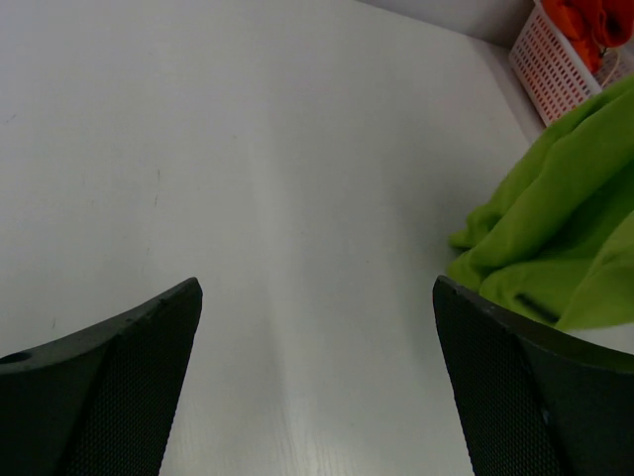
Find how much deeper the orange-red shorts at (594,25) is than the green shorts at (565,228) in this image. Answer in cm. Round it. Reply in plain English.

About 35cm.

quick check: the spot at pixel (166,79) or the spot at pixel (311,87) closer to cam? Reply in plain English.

The spot at pixel (166,79) is in front.

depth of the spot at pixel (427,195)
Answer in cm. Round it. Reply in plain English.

It's about 45cm away.

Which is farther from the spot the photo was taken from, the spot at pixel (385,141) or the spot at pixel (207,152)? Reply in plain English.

My answer is the spot at pixel (385,141).

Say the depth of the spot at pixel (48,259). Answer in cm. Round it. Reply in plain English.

Estimated at 26cm.

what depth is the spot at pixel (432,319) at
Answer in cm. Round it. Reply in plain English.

The spot at pixel (432,319) sits about 36cm away.

